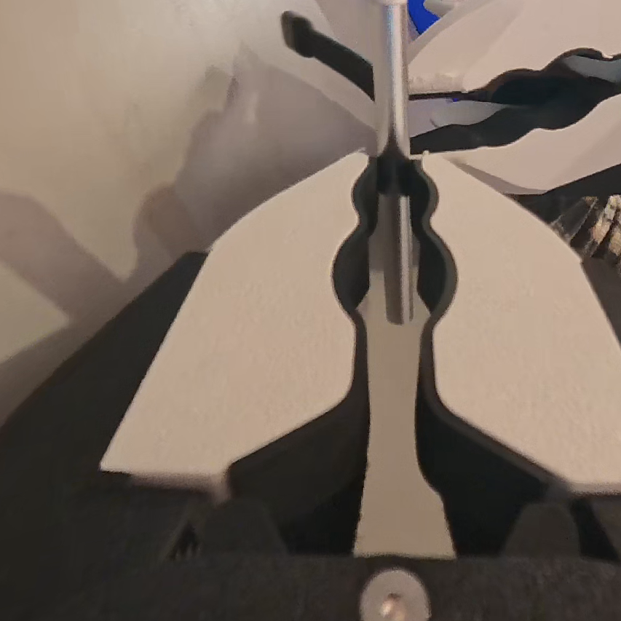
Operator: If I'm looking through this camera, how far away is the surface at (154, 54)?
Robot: about 19.6cm
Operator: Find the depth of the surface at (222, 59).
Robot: about 22.8cm
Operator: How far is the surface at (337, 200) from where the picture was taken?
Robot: about 10.6cm
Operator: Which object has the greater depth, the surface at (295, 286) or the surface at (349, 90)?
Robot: the surface at (349, 90)
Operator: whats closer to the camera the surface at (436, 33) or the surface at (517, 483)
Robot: the surface at (517, 483)
